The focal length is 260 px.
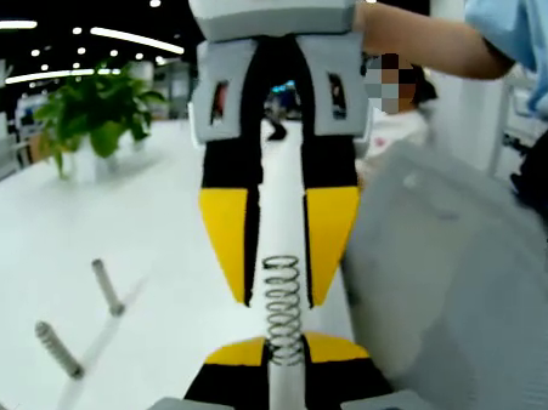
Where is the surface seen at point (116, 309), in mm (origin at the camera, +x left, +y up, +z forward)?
(149, -96, 194)

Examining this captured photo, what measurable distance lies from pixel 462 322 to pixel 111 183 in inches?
25.74

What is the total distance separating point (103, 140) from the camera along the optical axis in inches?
18.64

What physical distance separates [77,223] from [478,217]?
0.53 m

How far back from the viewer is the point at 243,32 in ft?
0.35

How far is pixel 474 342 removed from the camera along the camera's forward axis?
0.12m

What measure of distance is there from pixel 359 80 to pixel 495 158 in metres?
1.73

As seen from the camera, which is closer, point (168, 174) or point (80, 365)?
point (80, 365)

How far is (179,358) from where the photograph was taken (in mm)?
165

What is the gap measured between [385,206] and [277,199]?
0.697 feet

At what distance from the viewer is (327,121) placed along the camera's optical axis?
0.10m

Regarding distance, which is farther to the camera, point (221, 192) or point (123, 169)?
point (123, 169)

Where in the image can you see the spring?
(283, 306)

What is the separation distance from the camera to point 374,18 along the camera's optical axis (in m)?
0.18

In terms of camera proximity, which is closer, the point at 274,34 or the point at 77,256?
the point at 274,34

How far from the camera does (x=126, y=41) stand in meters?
3.92

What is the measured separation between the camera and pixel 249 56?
0.11 m

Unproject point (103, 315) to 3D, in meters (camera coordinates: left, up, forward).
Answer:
(0.163, -0.103, 0.190)
